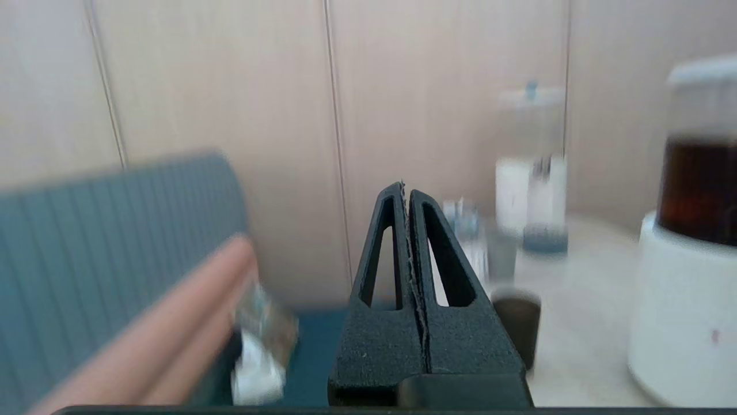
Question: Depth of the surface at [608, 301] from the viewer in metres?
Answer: Maybe 0.78 meters.

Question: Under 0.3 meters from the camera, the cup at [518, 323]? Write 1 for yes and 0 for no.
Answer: 0

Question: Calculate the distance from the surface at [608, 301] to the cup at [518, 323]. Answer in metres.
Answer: I'd say 0.34 meters.

